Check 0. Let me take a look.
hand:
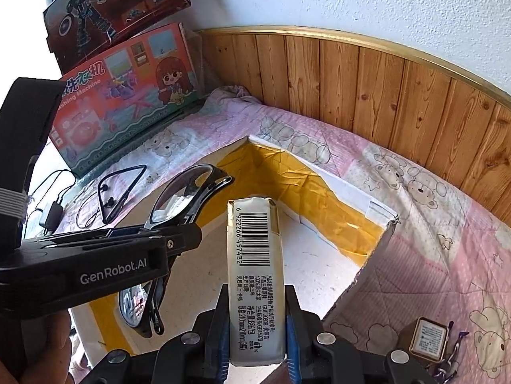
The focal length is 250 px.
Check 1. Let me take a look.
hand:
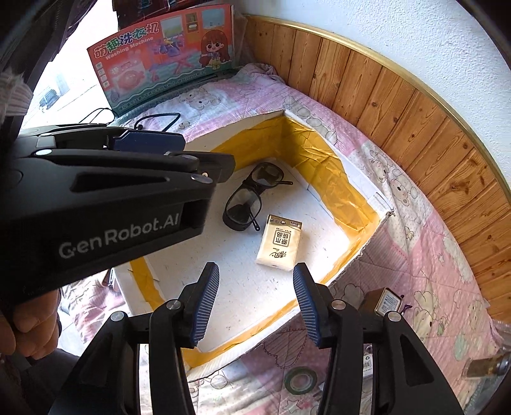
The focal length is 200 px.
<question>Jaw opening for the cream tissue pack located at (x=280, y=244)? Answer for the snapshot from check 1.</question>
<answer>5.4 cm or so.</answer>
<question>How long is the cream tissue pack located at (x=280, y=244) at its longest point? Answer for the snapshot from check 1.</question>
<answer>Maybe 7.6 cm.</answer>
